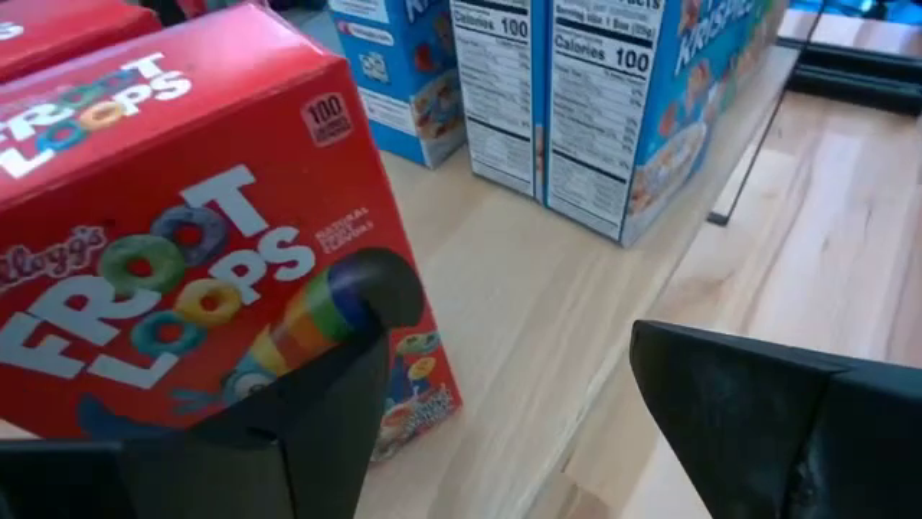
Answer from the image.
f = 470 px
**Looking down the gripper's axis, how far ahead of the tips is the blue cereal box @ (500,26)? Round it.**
About 3 inches, forward only.

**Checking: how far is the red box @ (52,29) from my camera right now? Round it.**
Around 4 inches.

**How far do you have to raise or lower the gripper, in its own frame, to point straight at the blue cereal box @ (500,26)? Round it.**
You'd move 3 inches up.

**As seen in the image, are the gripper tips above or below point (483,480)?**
The gripper tips appear above point (483,480) in the image.

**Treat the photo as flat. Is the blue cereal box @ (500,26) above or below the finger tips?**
In the photo, the blue cereal box @ (500,26) is above the finger tips.

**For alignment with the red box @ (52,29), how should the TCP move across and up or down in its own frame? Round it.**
You'd move 4 inches to the left and 3 inches up.

